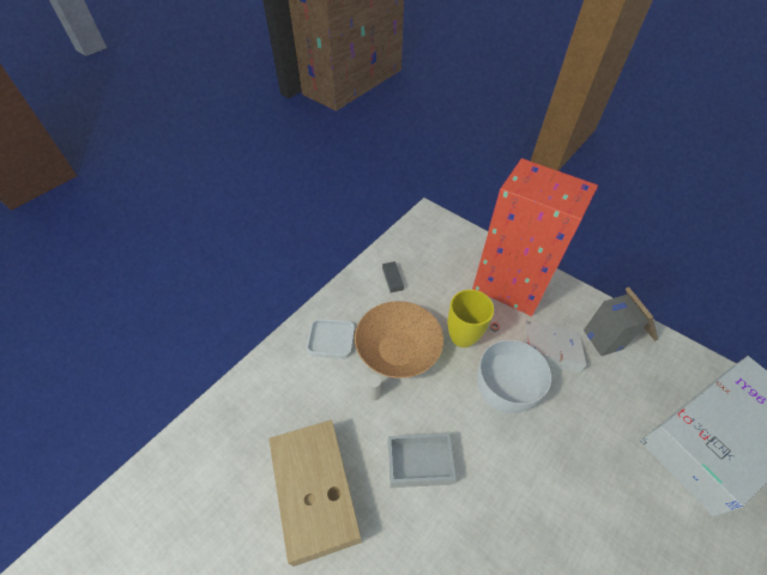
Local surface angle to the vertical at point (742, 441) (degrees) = 90
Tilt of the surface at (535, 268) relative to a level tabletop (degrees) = 90
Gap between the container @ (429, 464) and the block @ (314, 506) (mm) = 49
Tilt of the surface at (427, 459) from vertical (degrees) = 90
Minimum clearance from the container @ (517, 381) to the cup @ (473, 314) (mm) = 19
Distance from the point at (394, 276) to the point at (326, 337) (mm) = 152
